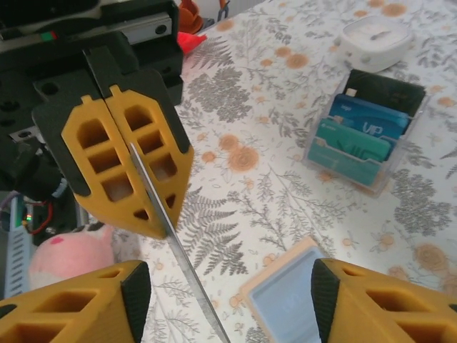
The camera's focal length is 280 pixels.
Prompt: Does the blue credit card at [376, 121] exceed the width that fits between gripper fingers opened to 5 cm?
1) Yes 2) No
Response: 2

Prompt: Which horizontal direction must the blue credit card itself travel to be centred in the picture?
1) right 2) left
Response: 2

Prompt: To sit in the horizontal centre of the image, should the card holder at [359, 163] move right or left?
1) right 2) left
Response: 2

